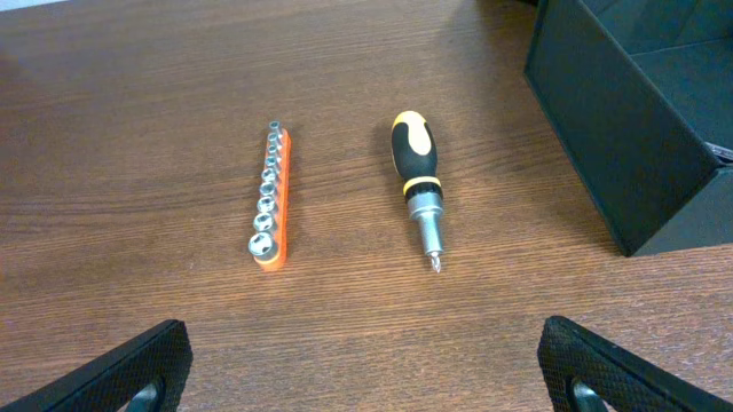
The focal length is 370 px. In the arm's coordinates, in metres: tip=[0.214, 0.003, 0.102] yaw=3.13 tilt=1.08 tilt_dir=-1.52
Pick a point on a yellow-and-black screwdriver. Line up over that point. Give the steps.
Yellow-and-black screwdriver: at (414, 143)
Spot straight below the gripper: (393, 403)
Offset right in the picture ≈ 0.021 m
Offset up in the picture ≈ 0.150 m
Picture right, in the arm's axes = (cos(yaw), sin(yaw)) = (cos(3.13), sin(3.13)) = (-1.000, 0.012)
Picture up, in the arm's axes = (-sin(yaw), cos(yaw)) = (-0.012, -1.000)
Move = offset right × picture right + offset up × picture up = 0.021 × (-1.000, 0.012) + 0.150 × (-0.012, -1.000) = (-0.023, -0.150) m
New position = tip + move = (0.214, 0.003) + (-0.023, -0.150) = (0.191, -0.147) m
Distance to move = √((-0.023)² + (-0.150)²) = 0.152 m
Lined up before moving (within 0.02 m)? 0.152 ≥ 0.02, so no
